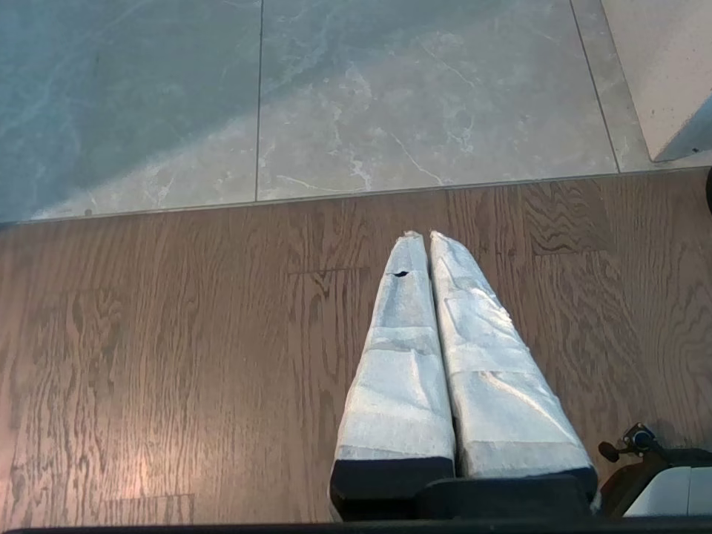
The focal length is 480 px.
Is the distance from the camera to the surface at x=213, y=320 greater than the distance to the surface at x=574, y=67? Answer yes or no.
no

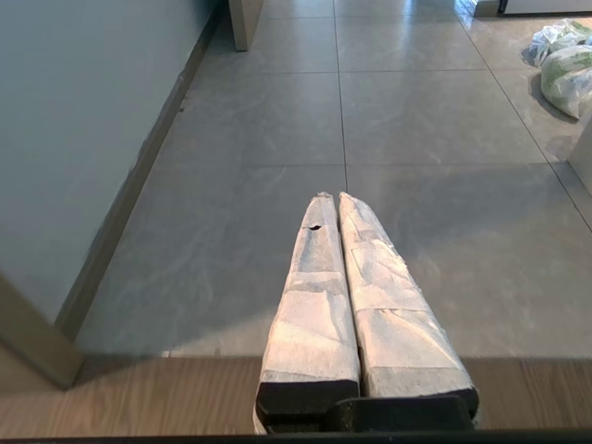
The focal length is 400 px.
Is the distance from the camera to the surface at x=541, y=180 greater than the distance to the wood-plank strip at x=91, y=401? Answer yes or no.
yes

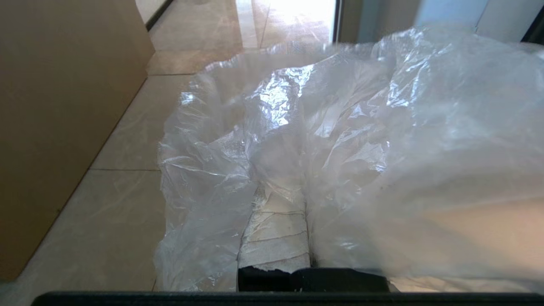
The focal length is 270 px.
Is the distance from the camera to the surface at x=196, y=42 greater than the distance to the surface at x=112, y=188? Answer yes or no.
yes

